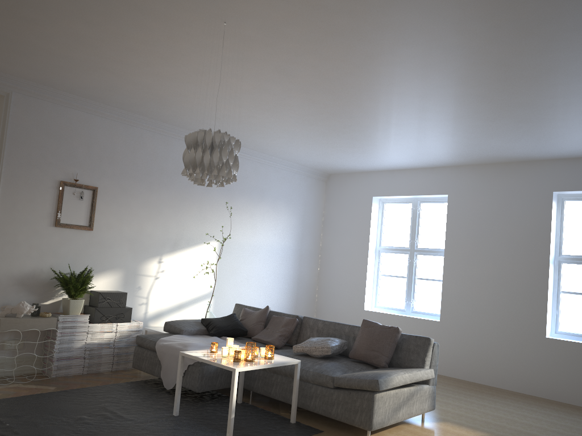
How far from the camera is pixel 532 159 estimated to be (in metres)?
6.07

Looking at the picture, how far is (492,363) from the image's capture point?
20.4 ft

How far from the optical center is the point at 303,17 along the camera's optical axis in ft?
10.1

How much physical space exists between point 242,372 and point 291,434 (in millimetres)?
880

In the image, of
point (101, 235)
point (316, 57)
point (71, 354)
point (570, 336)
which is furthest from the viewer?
point (570, 336)

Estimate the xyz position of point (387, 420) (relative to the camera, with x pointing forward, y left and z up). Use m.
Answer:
(3.91, -0.75, -1.51)

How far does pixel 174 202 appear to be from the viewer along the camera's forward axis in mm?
6109

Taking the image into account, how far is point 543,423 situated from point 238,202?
434 cm

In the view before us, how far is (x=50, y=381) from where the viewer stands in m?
4.68

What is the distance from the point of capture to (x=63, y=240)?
5.13 m

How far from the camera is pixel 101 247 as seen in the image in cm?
543

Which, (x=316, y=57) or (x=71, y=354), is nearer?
(x=316, y=57)

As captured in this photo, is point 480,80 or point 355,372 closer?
point 480,80

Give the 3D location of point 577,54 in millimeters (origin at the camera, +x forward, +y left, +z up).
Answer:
(3247, -1844, 1108)

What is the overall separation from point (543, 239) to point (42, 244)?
5.54 m

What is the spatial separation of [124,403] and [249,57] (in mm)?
2971

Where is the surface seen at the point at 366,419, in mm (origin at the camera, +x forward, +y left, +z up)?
(3759, -566, -1443)

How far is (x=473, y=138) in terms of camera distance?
212 inches

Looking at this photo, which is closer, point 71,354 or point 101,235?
point 71,354

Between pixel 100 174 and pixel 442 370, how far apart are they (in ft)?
16.0

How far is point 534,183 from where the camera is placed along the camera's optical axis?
6.12m

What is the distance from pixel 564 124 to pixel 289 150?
330 cm

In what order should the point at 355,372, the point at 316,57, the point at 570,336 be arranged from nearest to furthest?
the point at 316,57, the point at 355,372, the point at 570,336
